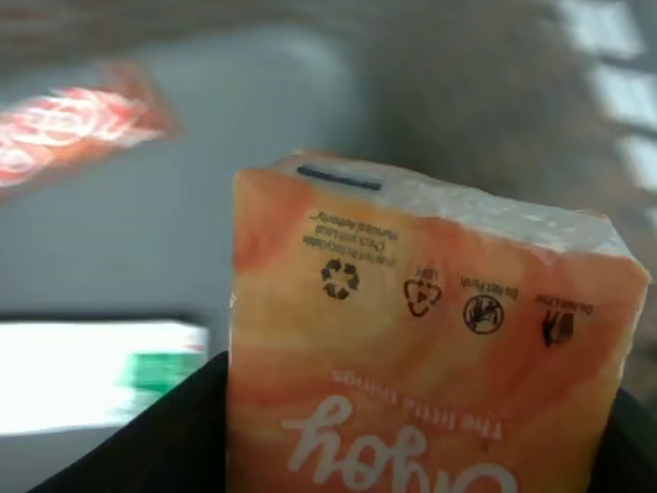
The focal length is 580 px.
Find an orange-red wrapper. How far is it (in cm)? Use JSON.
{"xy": [437, 301], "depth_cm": 7.0}
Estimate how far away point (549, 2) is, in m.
0.280
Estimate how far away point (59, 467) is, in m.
0.298
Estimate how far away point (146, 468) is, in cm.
6.3
